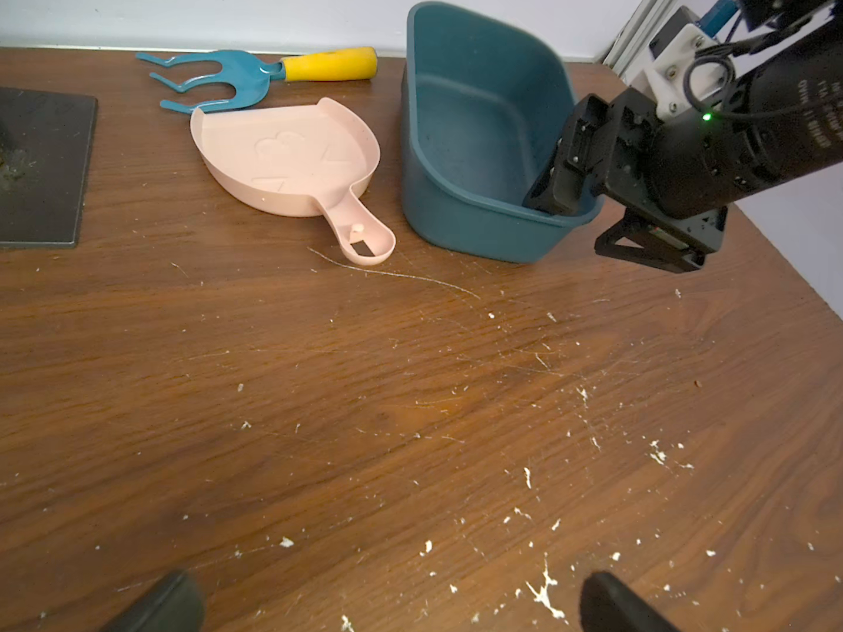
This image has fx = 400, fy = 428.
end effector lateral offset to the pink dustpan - left by 3.2 in
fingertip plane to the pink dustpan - 12.5 in
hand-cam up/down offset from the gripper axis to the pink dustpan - up by 2.9 in
